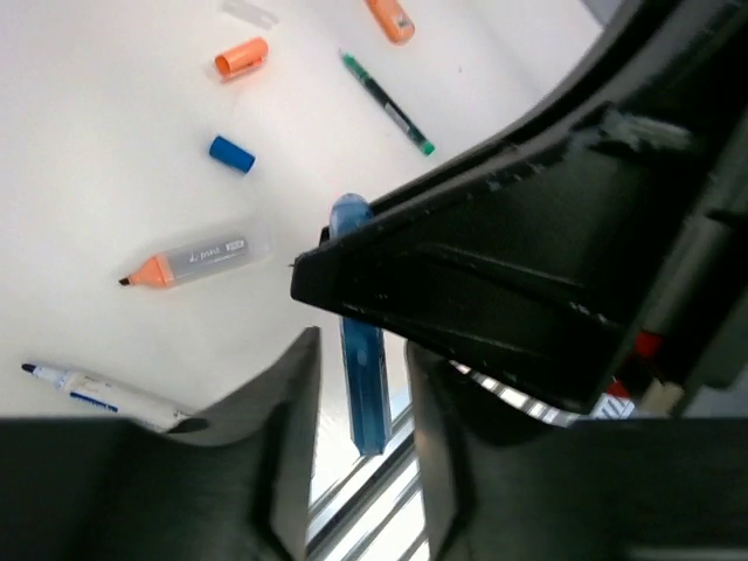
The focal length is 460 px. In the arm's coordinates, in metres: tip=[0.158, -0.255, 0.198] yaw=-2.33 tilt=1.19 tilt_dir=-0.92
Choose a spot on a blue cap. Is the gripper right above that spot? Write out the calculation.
Blue cap: pixel (224, 151)
Going straight down, the gripper lands at: (370, 343)
Error right in the image ≈ -0.051 m
Error up in the image ≈ 0.165 m
Image right, in the arm's axes = (cos(yaw), sin(yaw)) = (cos(-2.33), sin(-2.33)) = (-0.688, -0.725)
Image up, in the arm's axes = (-sin(yaw), cos(yaw)) = (0.725, -0.688)
Move = error right × image right + error up × image up = -0.051 × (-0.688, -0.725) + 0.165 × (0.725, -0.688) = (0.155, -0.077) m
Target = tip + move = (0.158, -0.255) + (0.155, -0.077) = (0.313, -0.332) m
Distance to move = √(0.155² + (-0.077)²) = 0.173 m
Lined up (within 0.02 m)? 0.173 ≥ 0.02, so no
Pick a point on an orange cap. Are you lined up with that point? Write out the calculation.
Orange cap: pixel (246, 57)
Going straight down, the gripper lands at: (370, 343)
Error right in the image ≈ -0.044 m
Error up in the image ≈ 0.247 m
Image right, in the arm's axes = (cos(yaw), sin(yaw)) = (cos(-2.33), sin(-2.33)) = (-0.688, -0.725)
Image up, in the arm's axes = (-sin(yaw), cos(yaw)) = (0.725, -0.688)
Move = error right × image right + error up × image up = -0.044 × (-0.688, -0.725) + 0.247 × (0.725, -0.688) = (0.209, -0.138) m
Target = tip + move = (0.158, -0.255) + (0.209, -0.138) = (0.367, -0.393) m
Distance to move = √(0.209² + (-0.138)²) = 0.250 m
Lined up (within 0.02 m)? 0.250 ≥ 0.02, so no
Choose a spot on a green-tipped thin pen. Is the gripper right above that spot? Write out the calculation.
Green-tipped thin pen: pixel (395, 113)
Going straight down, the gripper lands at: (370, 343)
Error right in the image ≈ 0.089 m
Error up in the image ≈ 0.239 m
Image right, in the arm's axes = (cos(yaw), sin(yaw)) = (cos(-2.33), sin(-2.33)) = (-0.688, -0.725)
Image up, in the arm's axes = (-sin(yaw), cos(yaw)) = (0.725, -0.688)
Move = error right × image right + error up × image up = 0.089 × (-0.688, -0.725) + 0.239 × (0.725, -0.688) = (0.112, -0.229) m
Target = tip + move = (0.158, -0.255) + (0.112, -0.229) = (0.270, -0.484) m
Distance to move = √(0.112² + (-0.229)²) = 0.255 m
Lined up (within 0.02 m)? 0.255 ≥ 0.02, so no
